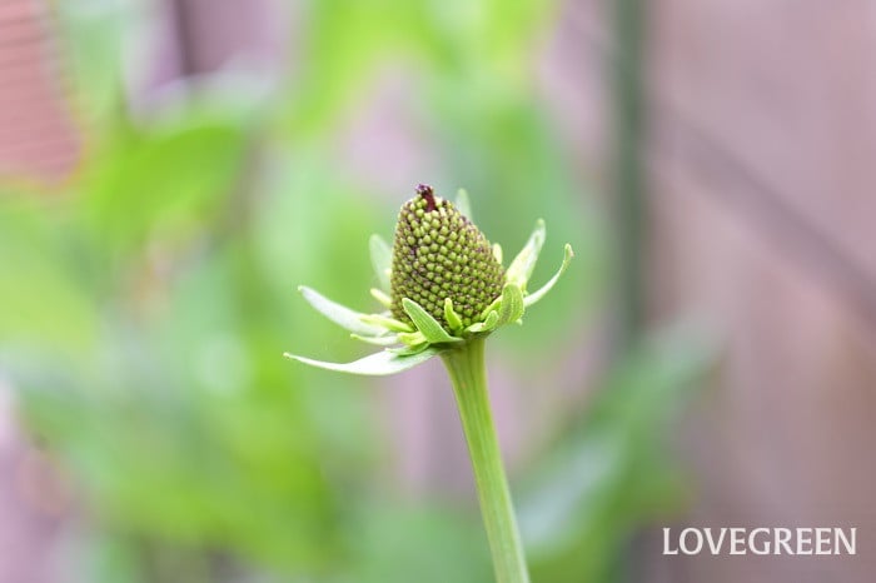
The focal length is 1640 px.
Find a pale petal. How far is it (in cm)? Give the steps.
Position in the image: (373, 363)
Endpoints: (284, 355), (439, 350)
Span in the image = sqrt((439 - 284)^2 + (355 - 350)^2) = 155 px
Real span: about 2.5 cm
Distance = focal length * real span / span in the image = 1640 * 2.5 / 155 = 26.5 cm
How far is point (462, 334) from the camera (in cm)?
27.2
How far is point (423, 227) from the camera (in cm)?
27.2
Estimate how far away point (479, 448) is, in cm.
26.8
